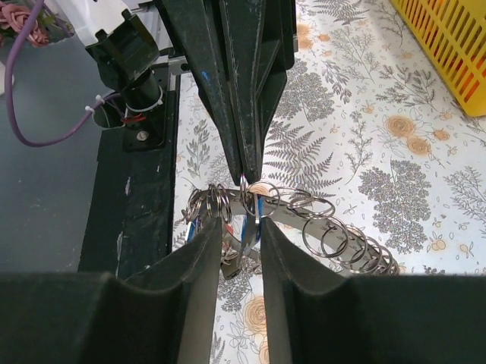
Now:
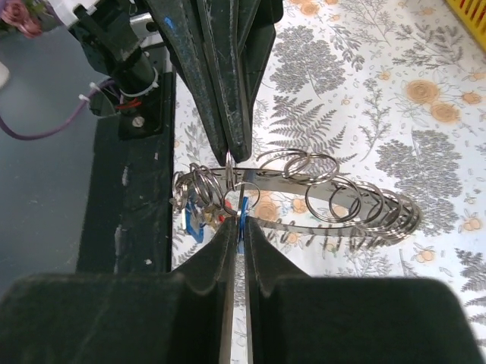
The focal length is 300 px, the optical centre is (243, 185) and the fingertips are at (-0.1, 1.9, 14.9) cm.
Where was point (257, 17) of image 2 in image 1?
[272, 68]
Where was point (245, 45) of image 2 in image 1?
[261, 92]
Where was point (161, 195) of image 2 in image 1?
[162, 205]
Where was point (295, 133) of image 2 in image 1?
[288, 156]
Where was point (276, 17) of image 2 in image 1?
[288, 66]
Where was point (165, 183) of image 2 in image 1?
[166, 195]
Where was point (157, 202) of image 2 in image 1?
[158, 212]
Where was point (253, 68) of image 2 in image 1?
[266, 107]
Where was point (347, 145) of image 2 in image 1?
[334, 169]
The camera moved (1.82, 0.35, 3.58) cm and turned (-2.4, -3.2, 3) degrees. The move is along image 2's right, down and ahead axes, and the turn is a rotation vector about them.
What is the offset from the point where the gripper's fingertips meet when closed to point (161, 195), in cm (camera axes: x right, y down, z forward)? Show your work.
In image 1: (162, 205)
Lens distortion: small
Without the rotation = (162, 205) rotated by (2.4, 3.2, -3) degrees = (181, 196)
Disparity in x = 181 − 161 = 20 px
Pixels from centre = 181 − 243 = -62 px
Depth = (focal length × move right − pixels from centre × move ahead) / disparity = (300 × 1.82 − (-62) × 3.58) / 20 = (546 − (-221.96)) / 20 = 767.96 / 20 = 38.4 cm
Right of the camera = (x − centre x) × depth / focal length = (161 − 243) × 38.4 / 300 = -10.5 cm
Down from the camera = (y − centre y) × depth / focal length = (195 − 185) × 38.4 / 300 = 1.3 cm
Offset = (right, down, depth) − fingertips = (-10.5, 1.3, 38.4) − (-0.1, 1.9, 14.9) = (-10.4, -0.6, 23.5) cm
Would the fingertips close on that exact spot? no
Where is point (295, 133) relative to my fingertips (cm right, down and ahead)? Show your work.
In image 1: (288, 156)
Lens distortion: small
Without the rotation = (288, 156) rotated by (2.4, 3.2, -3) degrees = (304, 140)
Disparity in x = 304 − 295 = 9 px, too small to triangulate
Depth ≈ 38.9 cm
Right of the camera = (x − centre x) × depth / focal length = (295 − 243) × 38.9 / 300 = 6.7 cm
Down from the camera = (y − centre y) × depth / focal length = (133 − 185) × 38.9 / 300 = -6.7 cm
Offset = (right, down, depth) − fingertips = (6.7, -6.7, 38.9) − (-0.1, 1.9, 14.9) = (6.8, -8.6, 24.0) cm
Would the fingertips close on that exact spot? no
